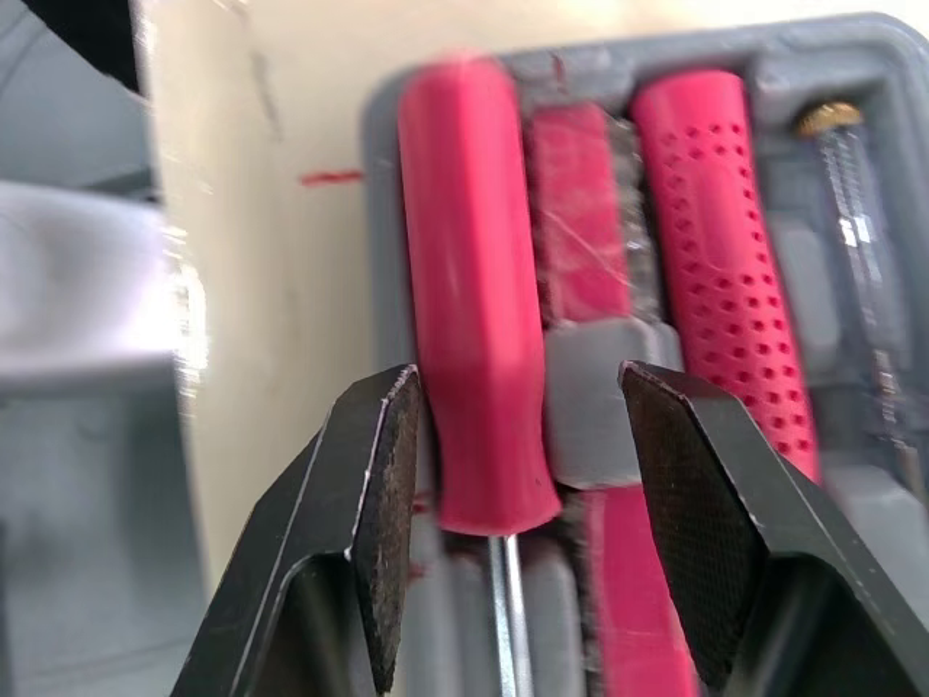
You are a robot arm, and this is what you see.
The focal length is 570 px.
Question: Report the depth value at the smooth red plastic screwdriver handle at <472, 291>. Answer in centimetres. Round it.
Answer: Close to 10 cm.

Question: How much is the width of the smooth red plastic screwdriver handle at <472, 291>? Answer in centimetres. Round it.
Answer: About 2 cm, judging by the image.

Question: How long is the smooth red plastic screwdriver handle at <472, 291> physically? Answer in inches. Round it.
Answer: I make the smooth red plastic screwdriver handle at <472, 291> about 3 in.

